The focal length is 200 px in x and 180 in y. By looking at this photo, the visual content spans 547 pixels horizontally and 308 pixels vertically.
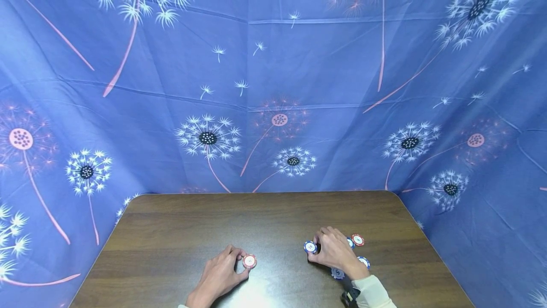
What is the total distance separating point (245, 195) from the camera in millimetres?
759

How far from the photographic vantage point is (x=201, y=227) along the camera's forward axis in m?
0.646

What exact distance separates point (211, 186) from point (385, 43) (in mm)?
675

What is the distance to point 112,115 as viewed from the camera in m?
0.499

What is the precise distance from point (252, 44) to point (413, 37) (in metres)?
0.324

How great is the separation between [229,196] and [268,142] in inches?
11.98

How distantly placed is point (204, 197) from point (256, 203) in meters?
0.198

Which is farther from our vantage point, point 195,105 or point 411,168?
point 411,168

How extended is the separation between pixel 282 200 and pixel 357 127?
38.9 cm

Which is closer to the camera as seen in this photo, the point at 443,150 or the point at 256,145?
the point at 256,145

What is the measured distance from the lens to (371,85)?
46.4 centimetres

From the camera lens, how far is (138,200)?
721mm

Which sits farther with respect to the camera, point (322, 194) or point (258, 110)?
point (322, 194)

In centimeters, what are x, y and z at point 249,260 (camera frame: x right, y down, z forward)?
(-5.3, 33.5, 56.7)

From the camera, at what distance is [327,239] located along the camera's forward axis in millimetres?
546

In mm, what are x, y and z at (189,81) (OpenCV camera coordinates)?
(-176, -180, 443)

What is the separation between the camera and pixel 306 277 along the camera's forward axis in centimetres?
54.6

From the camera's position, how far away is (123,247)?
22.89 inches

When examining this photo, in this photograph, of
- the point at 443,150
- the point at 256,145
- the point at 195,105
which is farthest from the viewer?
the point at 443,150

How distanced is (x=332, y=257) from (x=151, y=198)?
0.644 metres

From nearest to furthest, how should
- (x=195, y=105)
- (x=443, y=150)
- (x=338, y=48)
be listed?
(x=338, y=48)
(x=195, y=105)
(x=443, y=150)

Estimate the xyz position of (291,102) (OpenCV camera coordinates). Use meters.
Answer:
(0.058, -0.142, 0.494)

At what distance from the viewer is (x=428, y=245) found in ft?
2.104
